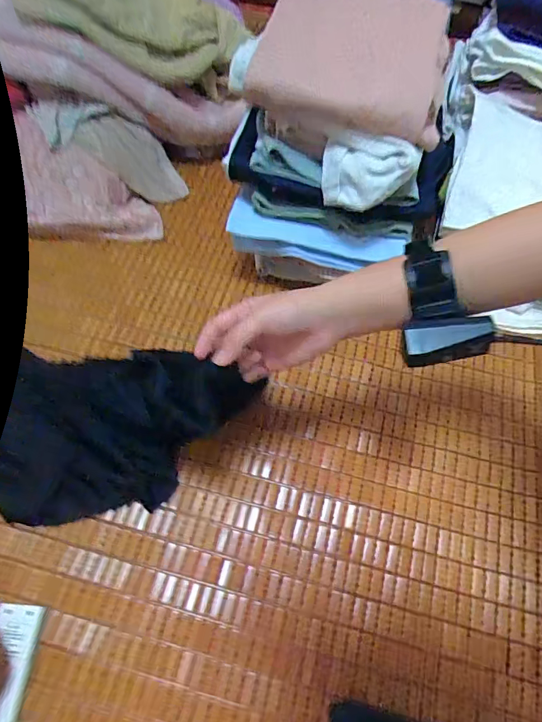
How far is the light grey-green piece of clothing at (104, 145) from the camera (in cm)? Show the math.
Edges: (30, 107), (188, 194)
True span ≈ 29.0 cm
Span in the image = sqrt((188 - 30)^2 + (194 - 107)^2) = 180 px
Focal length ≈ 450 px
Distance from the camera = focal length * true span / span in the image = 450 * 29.0 / 180 = 72.5 cm
